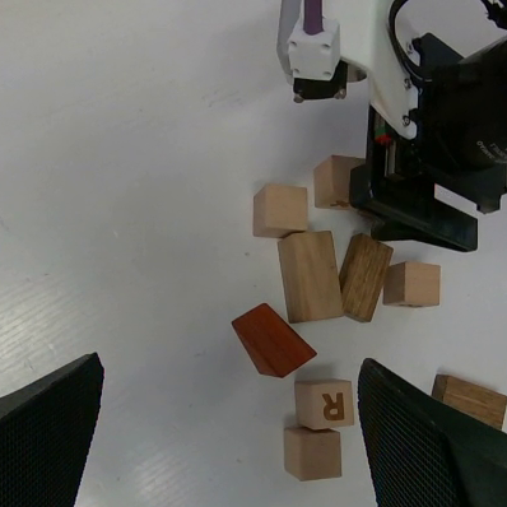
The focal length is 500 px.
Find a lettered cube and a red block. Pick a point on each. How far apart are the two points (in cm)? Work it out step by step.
Lettered cube: at (325, 403), depth: about 32.9 cm
Red block: at (274, 342), depth: about 32.8 cm
Gap in the image plane: about 5.3 cm
Depth gap = 32.9 - 32.8 = 0.1 cm
Total distance = sqrt(gap in the image plane^2 + depth gap^2) = sqrt(5.3^2 + 0.1^2) = 5.3 cm
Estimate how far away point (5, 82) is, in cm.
31.6
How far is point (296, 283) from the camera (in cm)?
33.5
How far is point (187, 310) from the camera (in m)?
0.338
